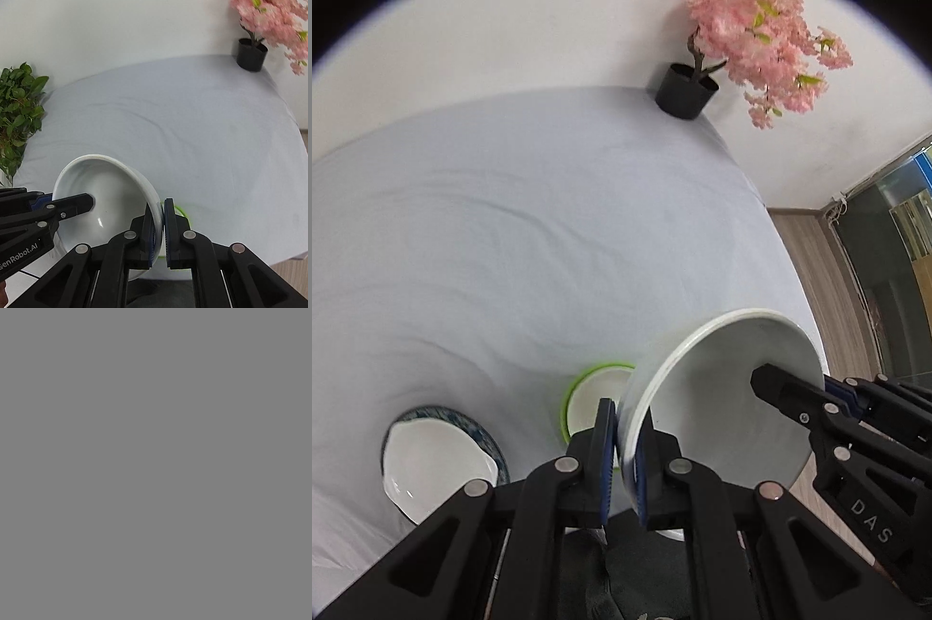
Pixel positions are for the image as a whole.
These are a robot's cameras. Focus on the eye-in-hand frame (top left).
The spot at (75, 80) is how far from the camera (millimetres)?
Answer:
789 mm
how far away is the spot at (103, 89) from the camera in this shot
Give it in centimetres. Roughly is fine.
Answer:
73 cm
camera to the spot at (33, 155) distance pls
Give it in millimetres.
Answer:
658 mm
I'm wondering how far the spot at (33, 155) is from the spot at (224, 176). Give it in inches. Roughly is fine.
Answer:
34 in
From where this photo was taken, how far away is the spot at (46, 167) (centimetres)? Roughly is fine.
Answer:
60 cm
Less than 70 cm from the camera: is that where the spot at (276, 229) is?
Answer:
Yes
